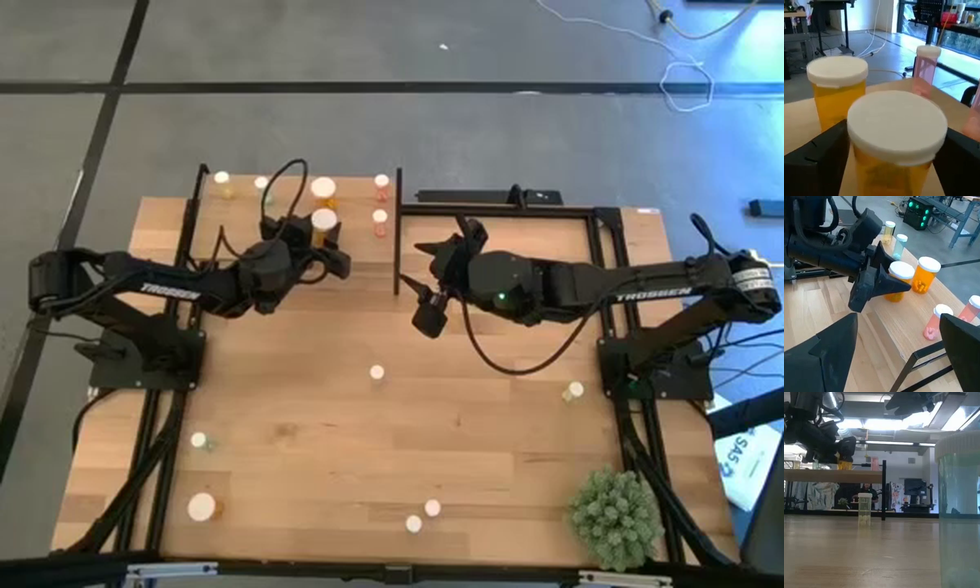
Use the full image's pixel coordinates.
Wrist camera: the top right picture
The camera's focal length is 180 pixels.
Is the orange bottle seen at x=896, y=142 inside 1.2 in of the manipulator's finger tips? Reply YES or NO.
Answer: NO
